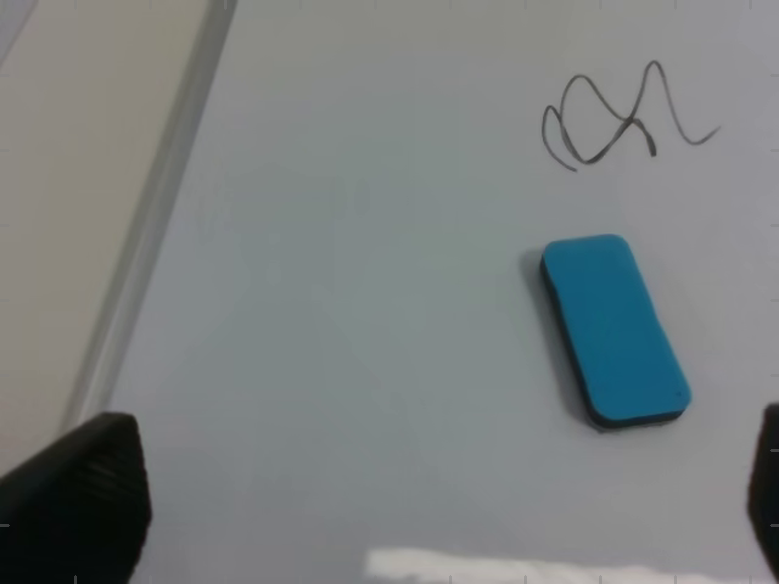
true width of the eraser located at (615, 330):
5 centimeters.
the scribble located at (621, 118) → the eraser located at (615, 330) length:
15 centimeters.
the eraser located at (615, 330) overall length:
10 centimeters.
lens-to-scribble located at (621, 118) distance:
42 centimeters.
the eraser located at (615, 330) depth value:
34 centimeters.
